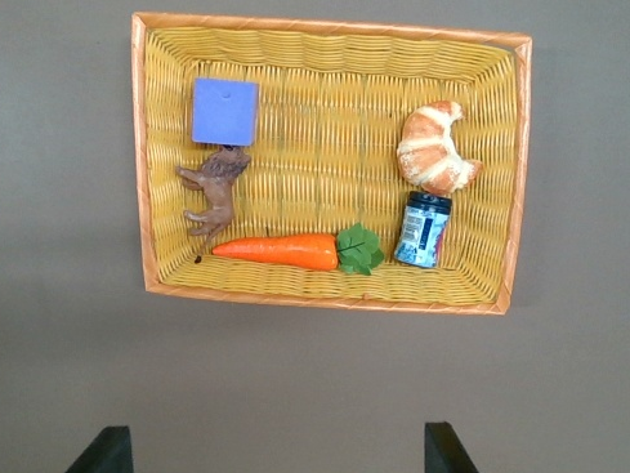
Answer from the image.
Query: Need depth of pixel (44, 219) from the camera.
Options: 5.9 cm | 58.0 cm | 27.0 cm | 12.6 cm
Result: 58.0 cm
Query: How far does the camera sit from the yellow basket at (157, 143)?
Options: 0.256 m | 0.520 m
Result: 0.520 m
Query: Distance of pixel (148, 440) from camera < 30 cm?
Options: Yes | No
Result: No
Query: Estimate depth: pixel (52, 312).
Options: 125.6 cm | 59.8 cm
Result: 59.8 cm
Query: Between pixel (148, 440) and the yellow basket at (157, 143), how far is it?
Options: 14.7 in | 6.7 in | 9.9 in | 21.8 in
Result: 14.7 in
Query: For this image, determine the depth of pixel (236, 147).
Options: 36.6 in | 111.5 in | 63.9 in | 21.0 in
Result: 21.0 in
